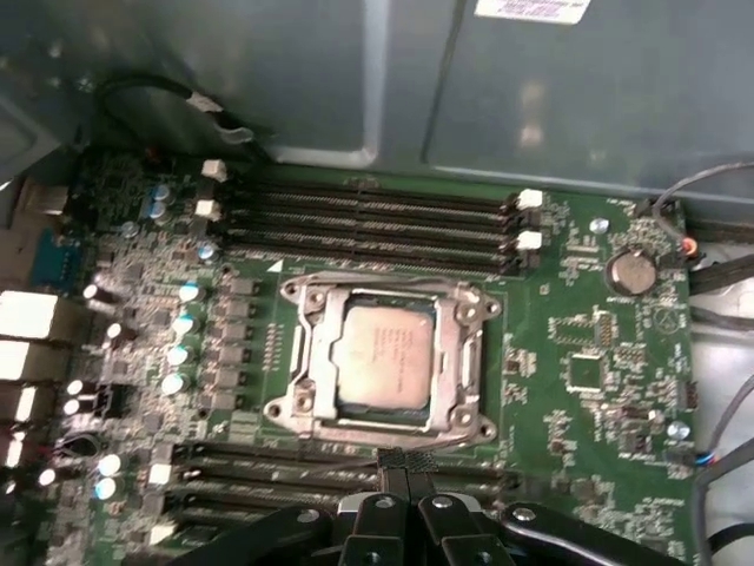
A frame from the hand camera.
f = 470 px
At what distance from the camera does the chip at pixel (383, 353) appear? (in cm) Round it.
Roughly 21 cm.
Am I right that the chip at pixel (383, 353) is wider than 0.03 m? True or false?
True.
